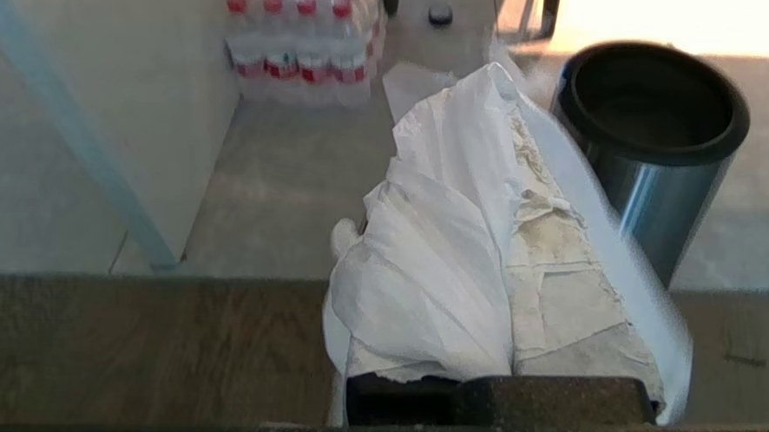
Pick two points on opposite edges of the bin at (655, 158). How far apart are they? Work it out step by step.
True size ≈ 20.4 cm
Endpoints: (552, 105), (715, 190)
Size in the image = √((715 - 552)² + (190 - 105)²) = 184 px
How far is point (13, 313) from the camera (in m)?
0.810
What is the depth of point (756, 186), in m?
0.940
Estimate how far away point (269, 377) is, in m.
0.742
